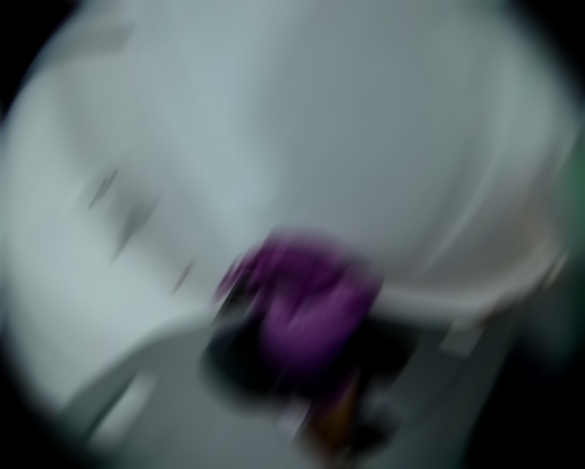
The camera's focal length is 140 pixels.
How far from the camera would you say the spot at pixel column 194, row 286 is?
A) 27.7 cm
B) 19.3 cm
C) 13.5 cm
B
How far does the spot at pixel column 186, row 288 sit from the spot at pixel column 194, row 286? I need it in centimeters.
1.4 cm
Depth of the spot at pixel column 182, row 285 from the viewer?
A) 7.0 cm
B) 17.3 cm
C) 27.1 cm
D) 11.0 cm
B
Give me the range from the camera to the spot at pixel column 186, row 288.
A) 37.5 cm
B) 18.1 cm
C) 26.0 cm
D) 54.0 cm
B
